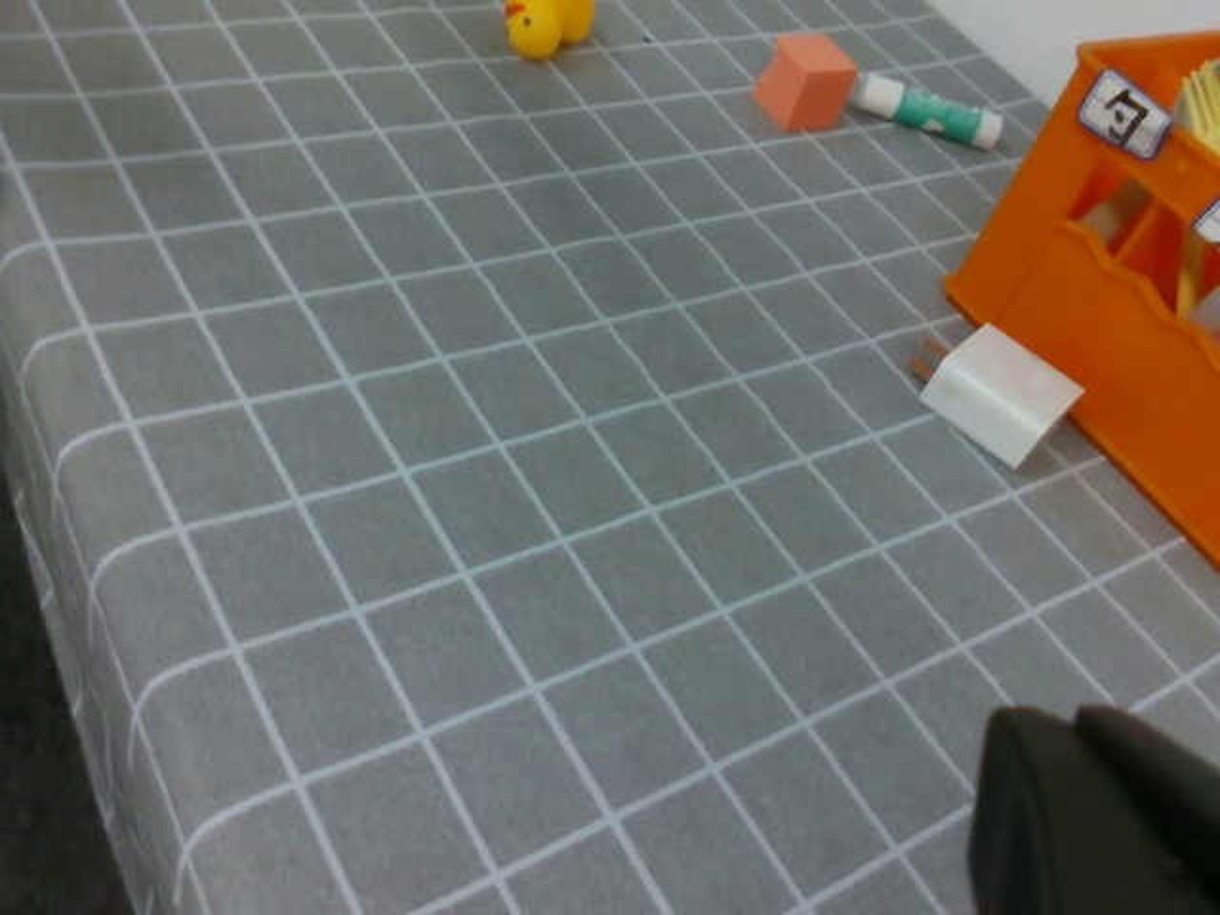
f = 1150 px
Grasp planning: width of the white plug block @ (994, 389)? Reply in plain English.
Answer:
The white plug block @ (994, 389) measures 5.3 cm across.
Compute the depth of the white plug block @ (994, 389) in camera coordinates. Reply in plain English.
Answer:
The white plug block @ (994, 389) has a depth from the camera of 49.9 cm.
